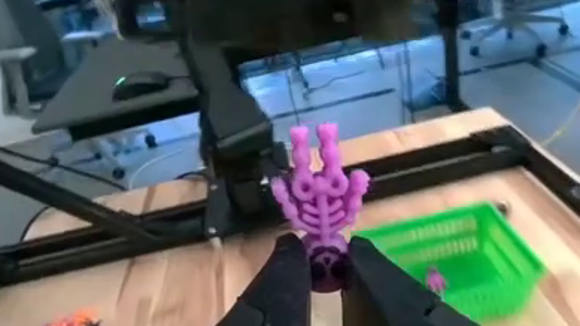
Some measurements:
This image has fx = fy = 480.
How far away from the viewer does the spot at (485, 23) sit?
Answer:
3.375 m
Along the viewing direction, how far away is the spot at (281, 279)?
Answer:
0.082 m
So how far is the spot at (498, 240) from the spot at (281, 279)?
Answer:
0.454 m
